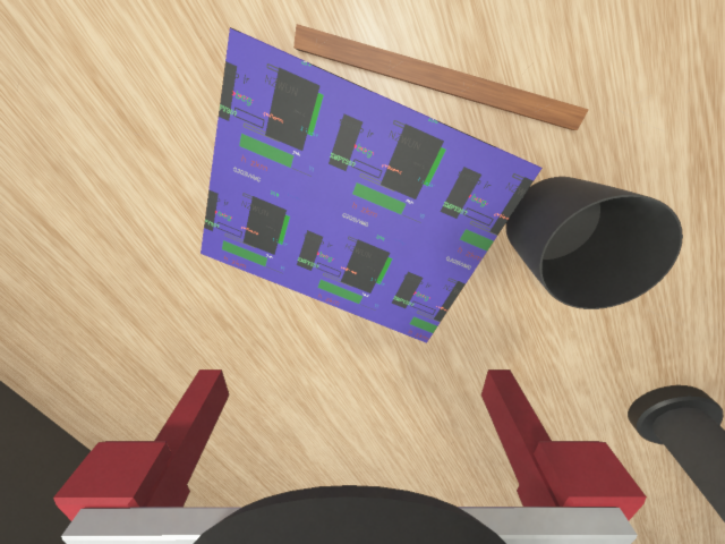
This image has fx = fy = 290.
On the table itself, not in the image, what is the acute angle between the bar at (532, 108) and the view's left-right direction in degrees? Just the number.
14

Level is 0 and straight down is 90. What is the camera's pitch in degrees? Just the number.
62

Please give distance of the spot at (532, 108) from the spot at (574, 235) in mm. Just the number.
130

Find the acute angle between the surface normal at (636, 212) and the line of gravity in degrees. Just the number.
89

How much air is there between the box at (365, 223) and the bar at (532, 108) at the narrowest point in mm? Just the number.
7

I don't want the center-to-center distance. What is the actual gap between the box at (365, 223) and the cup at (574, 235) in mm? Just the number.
13

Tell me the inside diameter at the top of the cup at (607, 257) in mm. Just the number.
87

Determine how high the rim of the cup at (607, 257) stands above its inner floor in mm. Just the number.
87

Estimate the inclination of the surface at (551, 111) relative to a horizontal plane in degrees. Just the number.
0

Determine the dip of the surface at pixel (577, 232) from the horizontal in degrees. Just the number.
0

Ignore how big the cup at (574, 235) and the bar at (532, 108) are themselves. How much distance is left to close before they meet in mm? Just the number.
38

